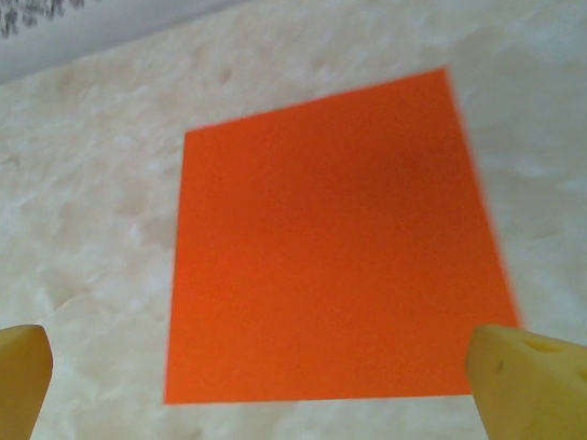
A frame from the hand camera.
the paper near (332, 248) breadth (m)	0.195
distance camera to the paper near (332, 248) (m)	0.254
